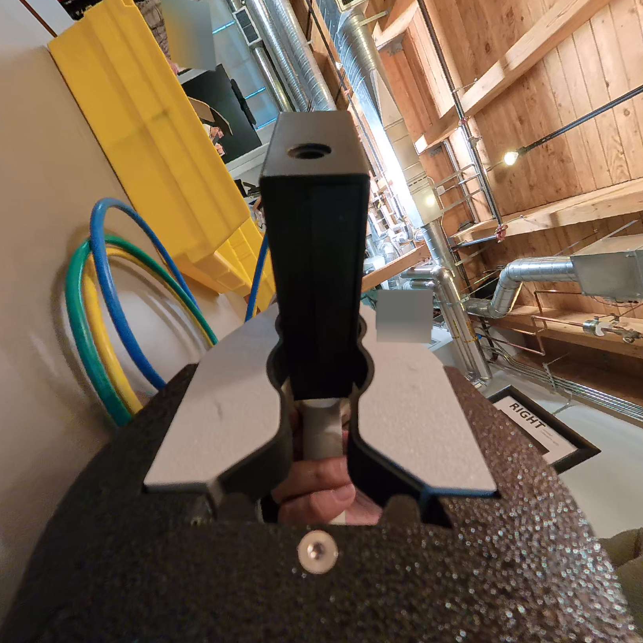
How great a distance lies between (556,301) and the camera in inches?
141.25

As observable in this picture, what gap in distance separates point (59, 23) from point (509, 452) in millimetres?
716

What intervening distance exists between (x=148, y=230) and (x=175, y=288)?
2.02 inches

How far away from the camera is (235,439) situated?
0.070 m

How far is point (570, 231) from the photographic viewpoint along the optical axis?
309.7cm

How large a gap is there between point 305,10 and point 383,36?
7.592 ft

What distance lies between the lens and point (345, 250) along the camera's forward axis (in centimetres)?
8.5

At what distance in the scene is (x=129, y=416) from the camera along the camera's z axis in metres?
0.137

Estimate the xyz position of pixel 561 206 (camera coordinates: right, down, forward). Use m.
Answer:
(2.034, -0.963, 2.753)

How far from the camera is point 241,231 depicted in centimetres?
52.8

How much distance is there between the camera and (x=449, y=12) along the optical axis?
123.58 inches

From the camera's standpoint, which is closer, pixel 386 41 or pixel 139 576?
pixel 139 576

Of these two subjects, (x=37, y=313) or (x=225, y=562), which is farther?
(x=37, y=313)

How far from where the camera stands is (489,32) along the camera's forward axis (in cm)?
288.4

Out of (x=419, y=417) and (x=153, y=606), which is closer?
(x=153, y=606)

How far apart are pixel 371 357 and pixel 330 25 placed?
15.153 ft

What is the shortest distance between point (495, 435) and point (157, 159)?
0.378 m

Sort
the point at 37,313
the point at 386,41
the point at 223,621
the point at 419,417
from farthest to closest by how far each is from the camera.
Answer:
the point at 386,41 → the point at 37,313 → the point at 419,417 → the point at 223,621

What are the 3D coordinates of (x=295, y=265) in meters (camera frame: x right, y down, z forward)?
(-0.007, -0.015, 0.088)

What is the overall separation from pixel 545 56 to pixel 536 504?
3.676 metres

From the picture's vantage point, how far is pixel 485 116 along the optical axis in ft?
10.948

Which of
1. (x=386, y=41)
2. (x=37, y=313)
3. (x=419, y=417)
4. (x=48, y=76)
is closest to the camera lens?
(x=419, y=417)

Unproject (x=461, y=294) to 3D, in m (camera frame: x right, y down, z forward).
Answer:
(1.784, -0.330, 4.097)
